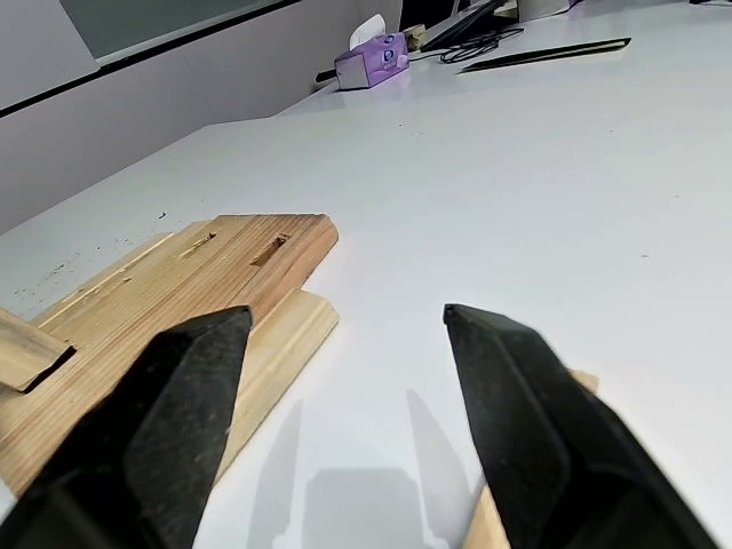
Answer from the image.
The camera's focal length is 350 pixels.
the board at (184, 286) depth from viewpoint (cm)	24.9
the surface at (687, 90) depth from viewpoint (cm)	28.4
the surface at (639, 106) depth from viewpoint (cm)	28.6
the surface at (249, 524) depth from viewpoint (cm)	13.2
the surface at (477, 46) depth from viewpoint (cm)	65.4
